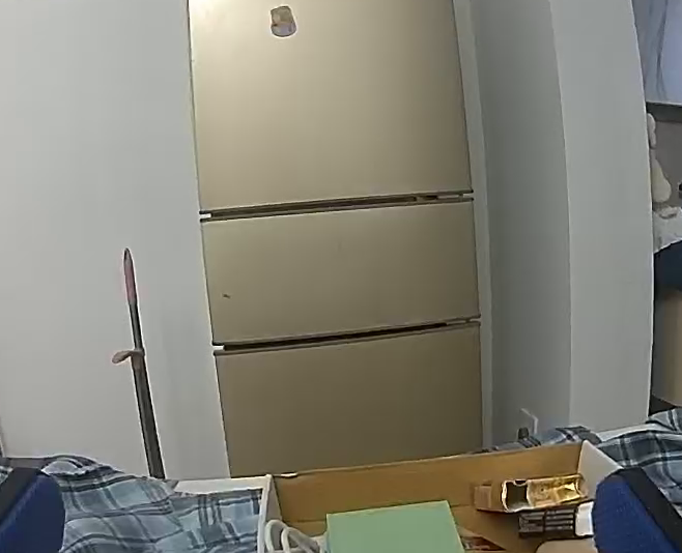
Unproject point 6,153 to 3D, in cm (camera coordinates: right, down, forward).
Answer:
(-89.8, -33.4, 152.6)

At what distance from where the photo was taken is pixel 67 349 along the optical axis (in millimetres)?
1601

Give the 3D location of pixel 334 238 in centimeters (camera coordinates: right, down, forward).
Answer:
(-1.2, -7.0, 118.3)

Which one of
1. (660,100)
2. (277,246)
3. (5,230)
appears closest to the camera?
(277,246)

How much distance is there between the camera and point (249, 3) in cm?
111.3

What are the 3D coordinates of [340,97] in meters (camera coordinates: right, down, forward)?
(0.000, -0.333, 1.158)

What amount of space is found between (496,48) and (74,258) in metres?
1.255

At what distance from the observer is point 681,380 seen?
1.462 m

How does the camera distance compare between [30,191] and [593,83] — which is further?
[30,191]

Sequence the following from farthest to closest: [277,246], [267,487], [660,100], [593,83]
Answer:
[660,100], [593,83], [277,246], [267,487]

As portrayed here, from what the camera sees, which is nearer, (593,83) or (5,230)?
(593,83)

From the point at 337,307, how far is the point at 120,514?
0.795m

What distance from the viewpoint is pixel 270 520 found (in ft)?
1.230

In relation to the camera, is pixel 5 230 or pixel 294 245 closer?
pixel 294 245

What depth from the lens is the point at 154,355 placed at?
1641 millimetres

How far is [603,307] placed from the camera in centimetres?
137.8

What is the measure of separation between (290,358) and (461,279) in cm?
36.5

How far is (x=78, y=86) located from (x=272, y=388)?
3.225 feet

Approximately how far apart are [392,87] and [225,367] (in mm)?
614

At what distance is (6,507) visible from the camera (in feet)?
0.298

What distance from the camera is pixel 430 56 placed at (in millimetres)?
1178

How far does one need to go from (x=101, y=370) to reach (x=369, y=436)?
2.654 feet

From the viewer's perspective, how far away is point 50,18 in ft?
4.946
